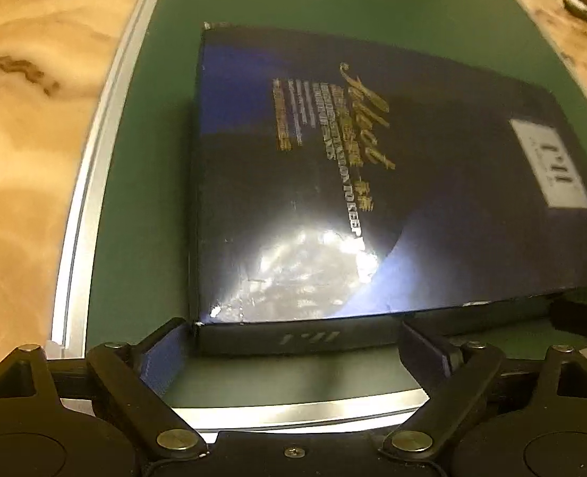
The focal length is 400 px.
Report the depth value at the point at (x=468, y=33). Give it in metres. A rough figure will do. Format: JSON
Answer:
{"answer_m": 0.38}
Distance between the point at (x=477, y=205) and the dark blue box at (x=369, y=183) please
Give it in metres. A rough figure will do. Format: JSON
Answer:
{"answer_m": 0.06}
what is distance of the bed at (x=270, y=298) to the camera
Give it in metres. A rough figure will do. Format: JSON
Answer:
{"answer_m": null}
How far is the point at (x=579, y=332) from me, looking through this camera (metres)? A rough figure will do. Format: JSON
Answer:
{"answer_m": 0.15}
